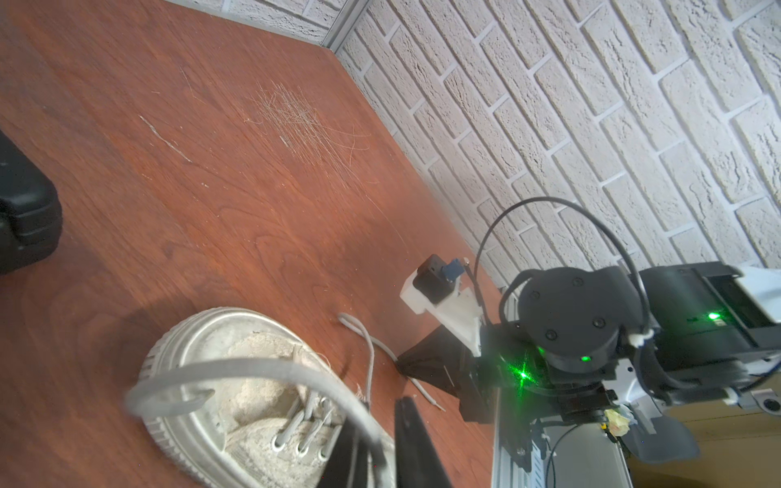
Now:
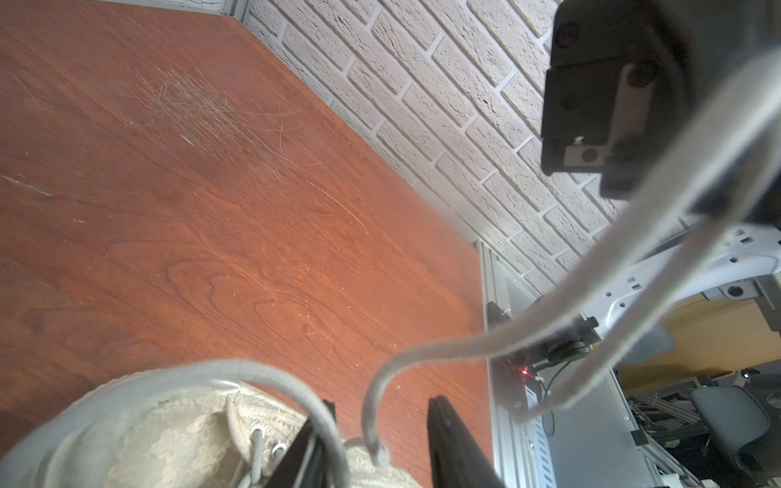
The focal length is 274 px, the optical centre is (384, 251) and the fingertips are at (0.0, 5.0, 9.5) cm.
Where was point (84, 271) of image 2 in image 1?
[202, 223]
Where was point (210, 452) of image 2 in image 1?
[274, 386]
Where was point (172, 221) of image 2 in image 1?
[264, 202]
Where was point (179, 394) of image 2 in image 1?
[266, 331]
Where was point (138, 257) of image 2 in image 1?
[238, 223]
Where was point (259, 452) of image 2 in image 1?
[312, 397]
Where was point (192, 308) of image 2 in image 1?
[268, 274]
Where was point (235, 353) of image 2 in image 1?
[293, 319]
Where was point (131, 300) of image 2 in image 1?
[229, 254]
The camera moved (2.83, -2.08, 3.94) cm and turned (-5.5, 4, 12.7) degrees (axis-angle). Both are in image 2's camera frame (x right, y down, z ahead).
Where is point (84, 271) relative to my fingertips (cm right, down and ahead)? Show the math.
Same point in image 1: (202, 223)
Lens distortion: small
Without the rotation = (202, 223) rotated by (5.5, -4, -12.7) degrees = (167, 240)
Disparity in x = 167 - 84 = 83 px
Pixels from centre = 167 - 384 = -217 px
Depth = (focal length * move right - pixels from centre * move ahead) / disparity = (274 * 2.83 - (-217) * 3.94) / 83 = (775.42 - (-854.98)) / 83 = 1630.4 / 83 = 19.6 cm
Right of the camera ~ -21.6 cm
Down from the camera ~ 1.3 cm
From the fingertips = (right, down, depth) - fingertips = (-21.6, 1.3, 19.6) - (0.0, 5.0, 9.5) = (-21.6, -3.7, 10.1) cm
Would closing now pinch that exact spot? no
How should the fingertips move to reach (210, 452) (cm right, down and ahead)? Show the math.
Same point in image 1: (274, 386)
Lens distortion: small
Without the rotation = (274, 386) rotated by (5.5, -4, -12.7) degrees = (286, 380)
Disparity in x = 286 - 210 = 76 px
Pixels from centre = 286 - 384 = -98 px
Depth = (focal length * move right - pixels from centre * move ahead) / disparity = (274 * 2.83 - (-98) * 3.94) / 76 = (775.42 - (-386.12)) / 76 = 1161.54 / 76 = 15.3 cm
Right of the camera ~ -9.7 cm
Down from the camera ~ 10.5 cm
From the fingertips = (right, down, depth) - fingertips = (-9.7, 10.5, 15.3) - (0.0, 5.0, 9.5) = (-9.7, 5.5, 5.8) cm
Would closing now pinch that exact spot? no
